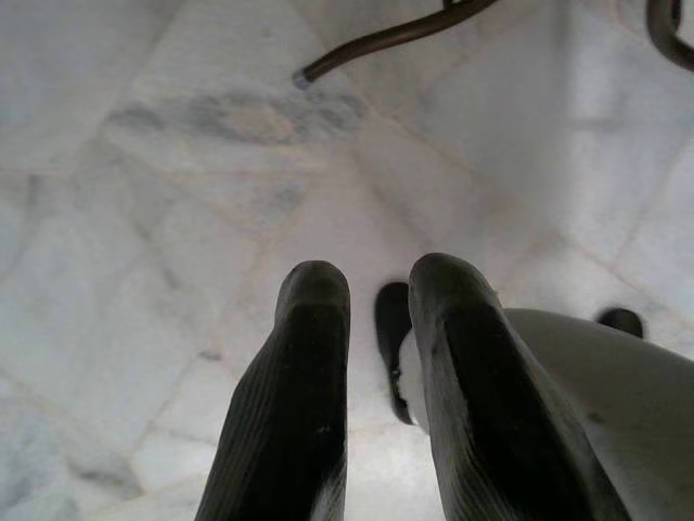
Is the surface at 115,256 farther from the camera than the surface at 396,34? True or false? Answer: true
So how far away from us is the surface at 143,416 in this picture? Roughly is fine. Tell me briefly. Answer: I'd estimate 63 cm.
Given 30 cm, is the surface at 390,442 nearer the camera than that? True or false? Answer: false
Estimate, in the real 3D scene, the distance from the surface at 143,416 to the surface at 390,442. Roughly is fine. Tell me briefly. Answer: It comes to 36 cm.
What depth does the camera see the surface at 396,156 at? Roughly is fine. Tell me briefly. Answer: Roughly 62 cm from the viewpoint.
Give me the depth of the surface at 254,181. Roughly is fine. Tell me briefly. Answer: About 63 cm.
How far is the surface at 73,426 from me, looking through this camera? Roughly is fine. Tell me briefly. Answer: About 64 cm.
